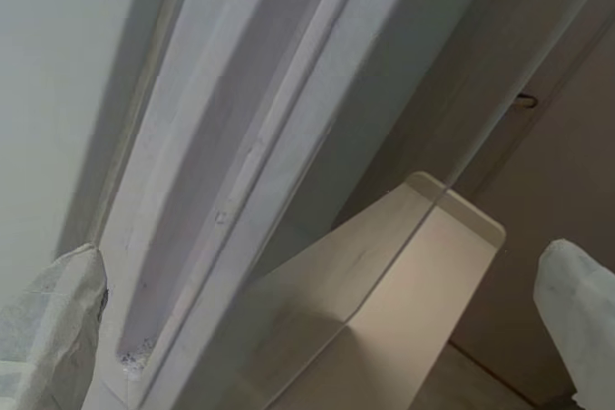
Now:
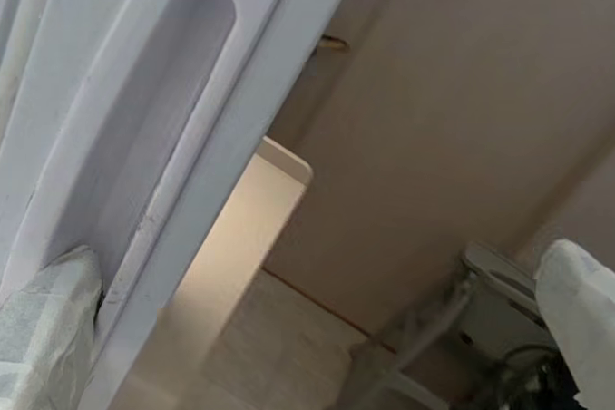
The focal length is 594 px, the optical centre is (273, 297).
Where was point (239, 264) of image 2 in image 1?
[433, 322]
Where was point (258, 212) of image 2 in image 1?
[450, 271]
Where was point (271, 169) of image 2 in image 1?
[462, 228]
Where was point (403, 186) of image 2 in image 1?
[590, 253]
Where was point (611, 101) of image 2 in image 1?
out of view
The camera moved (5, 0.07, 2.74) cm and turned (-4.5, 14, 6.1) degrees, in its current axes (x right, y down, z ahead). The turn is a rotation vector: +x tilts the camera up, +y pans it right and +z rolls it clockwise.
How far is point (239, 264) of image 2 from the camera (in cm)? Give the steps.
In image 1: (433, 322)
Lens distortion: small
Without the rotation = (433, 322) rotated by (4.5, -14, -6.1) degrees = (284, 266)
Disparity in x = 284 − 239 = 45 px
Pixels from centre = 284 − 273 = 11 px
Depth = (focal length × move right − pixels from centre × move ahead) ÷ disparity = (594 × 5 − 11 × 2.74) ÷ 45 = (2970 − 30.14) ÷ 45 = 2939.86 ÷ 45 = 65.3 cm
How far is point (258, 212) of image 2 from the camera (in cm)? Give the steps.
In image 1: (450, 271)
Lens distortion: small
Without the rotation = (450, 271) rotated by (4.5, -14, -6.1) degrees = (295, 215)
Disparity in x = 295 − 258 = 37 px
Pixels from centre = 295 − 273 = 22 px
Depth = (focal length × move right − pixels from centre × move ahead) ÷ disparity = (594 × 5 − 22 × 2.74) ÷ 37 = (2970 − 60.28) ÷ 37 = 2909.72 ÷ 37 = 78.6 cm
